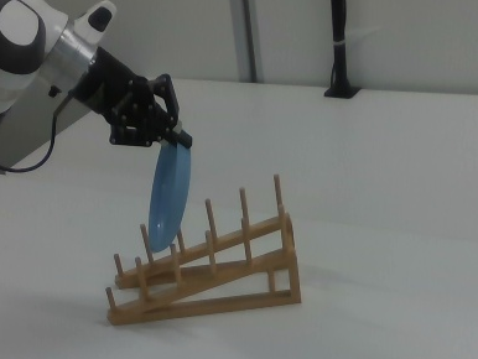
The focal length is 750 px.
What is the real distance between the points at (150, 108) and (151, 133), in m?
0.040
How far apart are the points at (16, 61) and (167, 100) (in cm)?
22.5
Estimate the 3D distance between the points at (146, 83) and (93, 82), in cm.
7.4
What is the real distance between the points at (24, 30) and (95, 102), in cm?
14.8
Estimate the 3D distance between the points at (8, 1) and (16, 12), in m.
0.016
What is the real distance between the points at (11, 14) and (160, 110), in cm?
24.7
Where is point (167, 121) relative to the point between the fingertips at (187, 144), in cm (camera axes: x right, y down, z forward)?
-2.5, -2.6, -3.6
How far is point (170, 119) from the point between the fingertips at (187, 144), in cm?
5.6
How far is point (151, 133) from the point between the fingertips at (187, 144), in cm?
5.6
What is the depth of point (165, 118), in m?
1.038
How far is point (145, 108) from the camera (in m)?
1.005
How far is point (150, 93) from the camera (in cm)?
100.0
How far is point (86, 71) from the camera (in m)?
0.957
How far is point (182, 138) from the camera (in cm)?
105.0
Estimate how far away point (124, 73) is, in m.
0.979
